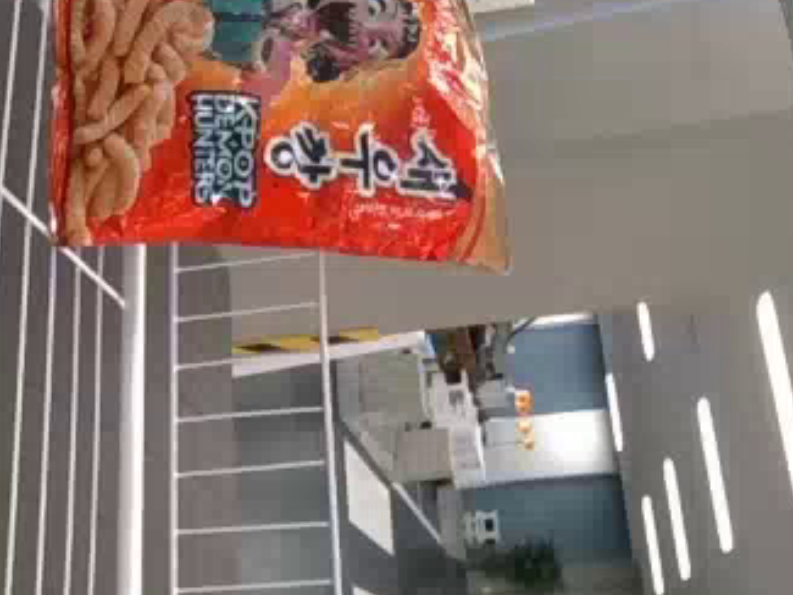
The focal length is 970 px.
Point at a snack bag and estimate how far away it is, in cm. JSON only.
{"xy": [274, 91], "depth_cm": 43.9}
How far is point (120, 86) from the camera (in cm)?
43.0
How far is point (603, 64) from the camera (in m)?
1.638
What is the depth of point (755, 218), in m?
1.879
